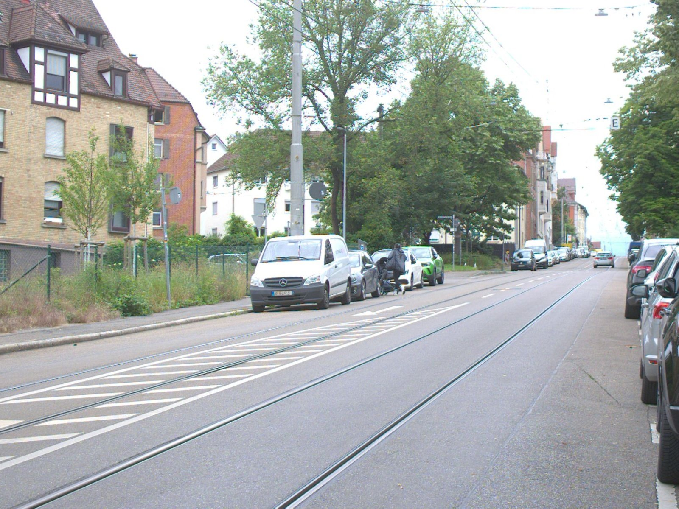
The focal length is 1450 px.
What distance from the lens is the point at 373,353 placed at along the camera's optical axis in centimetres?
2007

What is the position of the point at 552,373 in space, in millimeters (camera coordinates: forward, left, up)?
(17322, -2543, -1403)

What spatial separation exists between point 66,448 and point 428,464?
274 cm

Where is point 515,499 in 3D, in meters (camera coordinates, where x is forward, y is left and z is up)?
(8.66, -1.05, -1.45)

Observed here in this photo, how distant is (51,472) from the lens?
9.75 m

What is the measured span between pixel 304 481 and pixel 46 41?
59.5 m

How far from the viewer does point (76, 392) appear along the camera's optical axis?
14932 mm

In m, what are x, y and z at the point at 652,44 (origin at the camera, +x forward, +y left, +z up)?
(32.39, -6.99, 4.66)

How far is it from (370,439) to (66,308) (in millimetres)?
17618

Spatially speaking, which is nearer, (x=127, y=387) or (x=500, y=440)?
(x=500, y=440)

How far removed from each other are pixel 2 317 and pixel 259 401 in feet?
42.8

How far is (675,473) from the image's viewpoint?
901cm

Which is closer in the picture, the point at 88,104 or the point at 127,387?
the point at 127,387

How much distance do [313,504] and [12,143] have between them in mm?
58232

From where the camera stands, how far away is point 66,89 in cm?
6684

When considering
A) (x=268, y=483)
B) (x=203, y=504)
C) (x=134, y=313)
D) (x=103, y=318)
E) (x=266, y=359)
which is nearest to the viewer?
(x=203, y=504)

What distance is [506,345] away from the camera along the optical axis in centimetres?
2163

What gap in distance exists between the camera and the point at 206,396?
571 inches

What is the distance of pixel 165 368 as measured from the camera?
58.6 feet

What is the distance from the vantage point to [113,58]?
71.1 metres

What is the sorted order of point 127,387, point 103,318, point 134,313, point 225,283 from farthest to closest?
point 225,283, point 134,313, point 103,318, point 127,387

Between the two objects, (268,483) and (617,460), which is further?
(617,460)

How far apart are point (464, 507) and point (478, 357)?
11086 mm
